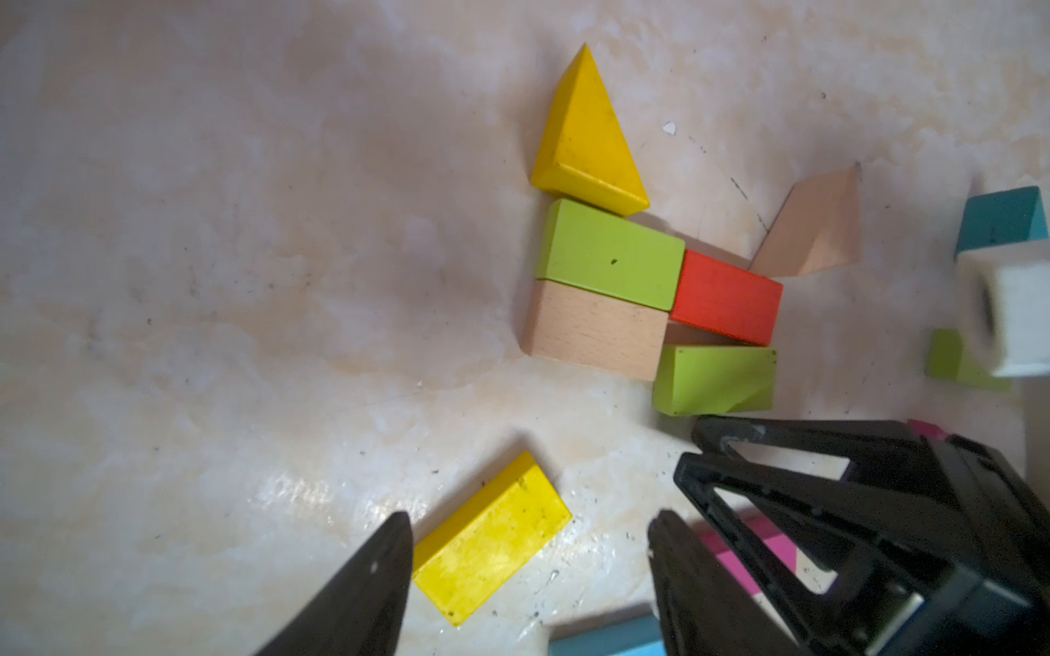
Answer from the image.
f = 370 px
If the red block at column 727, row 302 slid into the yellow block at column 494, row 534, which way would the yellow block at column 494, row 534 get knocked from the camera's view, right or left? Left.
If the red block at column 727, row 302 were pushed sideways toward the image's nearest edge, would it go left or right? Right.
